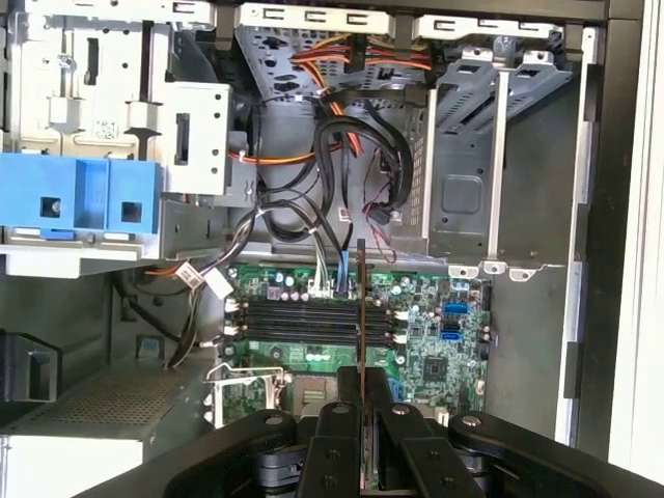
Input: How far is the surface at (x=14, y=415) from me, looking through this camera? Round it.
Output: 24 centimetres
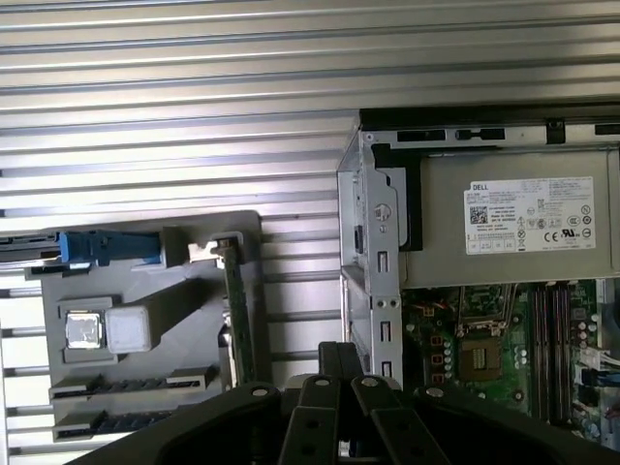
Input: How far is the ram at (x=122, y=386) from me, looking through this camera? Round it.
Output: 37 centimetres
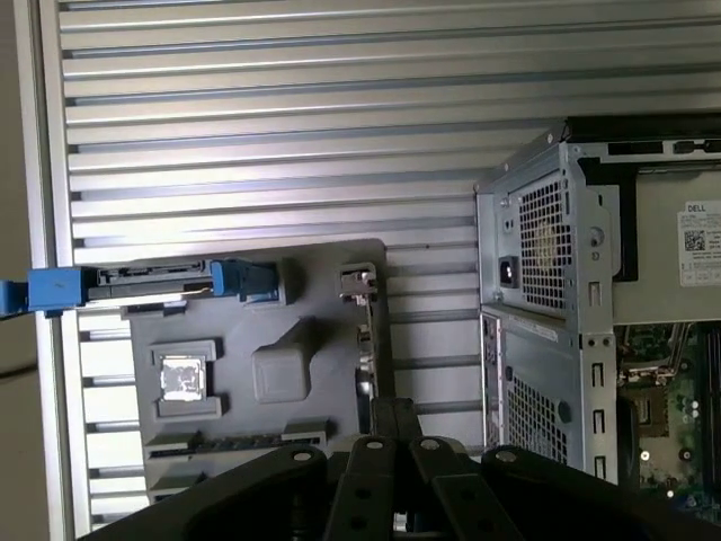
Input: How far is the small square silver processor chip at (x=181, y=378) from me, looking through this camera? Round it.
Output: 36 centimetres
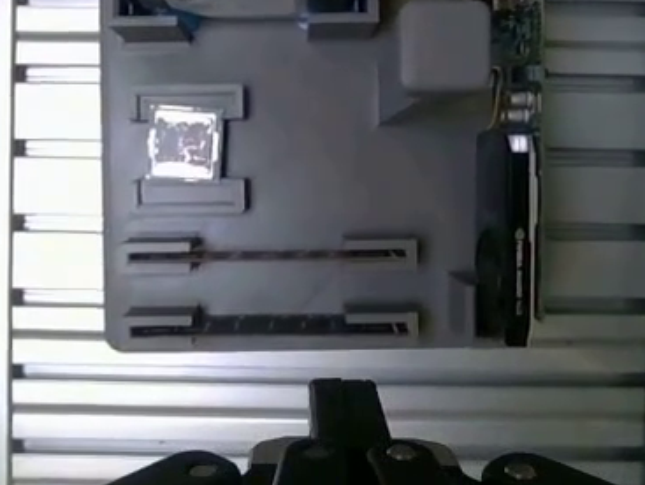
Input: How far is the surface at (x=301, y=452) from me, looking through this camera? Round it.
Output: 12 centimetres
